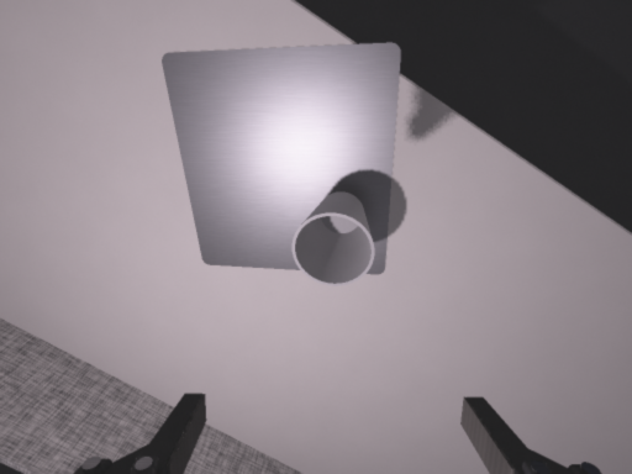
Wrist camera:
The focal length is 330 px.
Q: Distance of pixel (110, 29) relative to pixel (173, 245)?
a) 0.39 m b) 0.26 m c) 0.17 m
A: b
Q: Distance of pixel (420, 407) relative to the cup at (335, 242)?
a) 0.33 m b) 0.63 m
A: a
Q: Distance of pixel (226, 16) relative to pixel (395, 38)?
a) 0.76 m b) 0.36 m
A: a
Q: Distance of pixel (132, 214) relative to pixel (138, 154)?
a) 0.09 m b) 0.18 m c) 0.38 m
A: a
